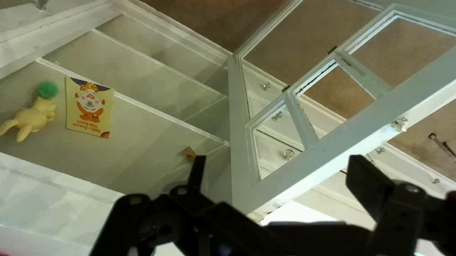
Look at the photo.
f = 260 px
To grasp the card, what opening width is needed, in inches? Answer in JSON.
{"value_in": 4.2}
Estimate how far from the lens the small spiky green ball is. (in inches) Answer in JSON.
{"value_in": 23.2}
depth from camera for the card
(in inches) Answer in JSON.
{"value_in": 24.9}
